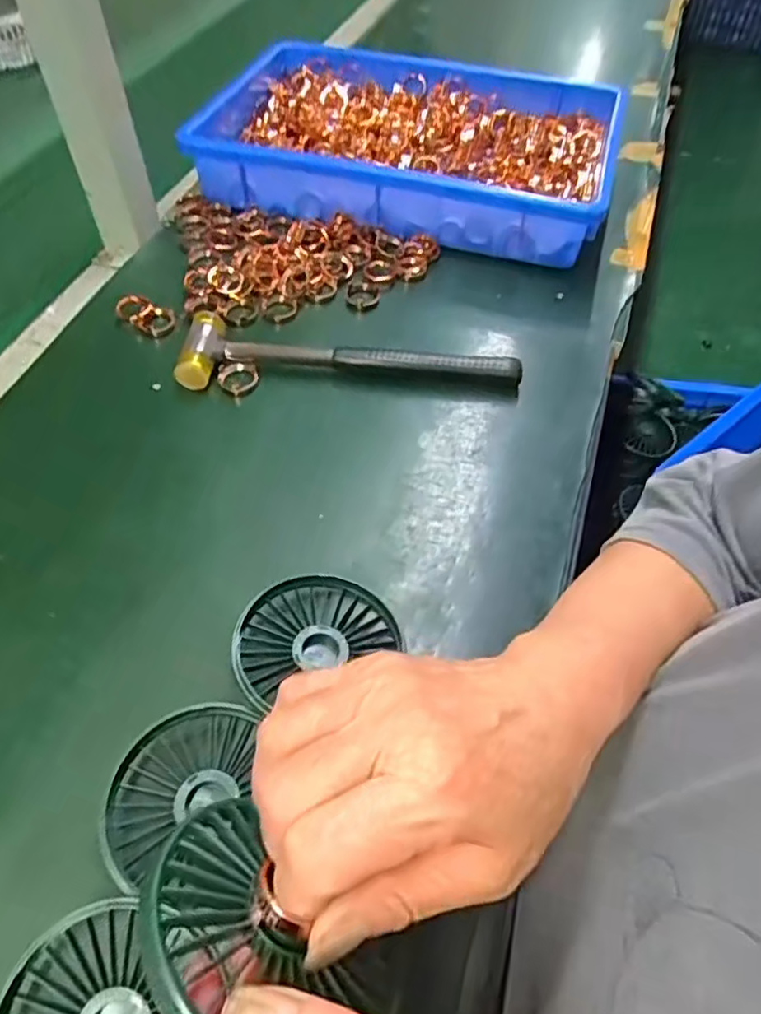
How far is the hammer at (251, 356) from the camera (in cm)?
47.3
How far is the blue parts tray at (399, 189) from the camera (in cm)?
62.0
